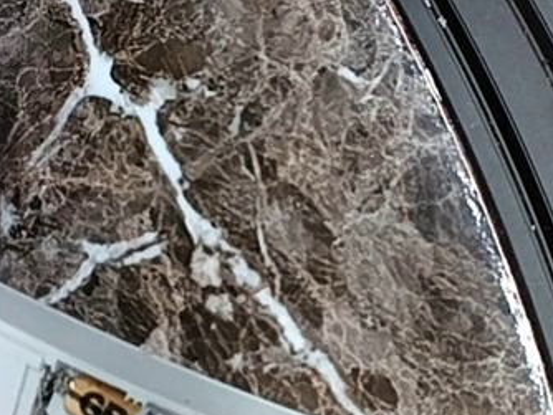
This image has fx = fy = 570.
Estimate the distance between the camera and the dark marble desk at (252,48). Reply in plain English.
It's roughly 20.0 centimetres from the lens.
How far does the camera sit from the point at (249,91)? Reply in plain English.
Approximately 19.9 centimetres.
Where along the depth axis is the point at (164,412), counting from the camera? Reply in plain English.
10.4 centimetres or so.
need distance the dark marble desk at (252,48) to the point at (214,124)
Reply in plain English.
Roughly 3.1 centimetres in a straight line.
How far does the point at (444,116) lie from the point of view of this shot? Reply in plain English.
Looks like 18.8 centimetres.
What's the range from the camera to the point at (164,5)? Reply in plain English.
Looks like 20.7 centimetres.
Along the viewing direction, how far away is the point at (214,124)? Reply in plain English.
About 19.9 centimetres from the camera.
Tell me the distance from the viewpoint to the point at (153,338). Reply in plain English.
About 19.4 centimetres.
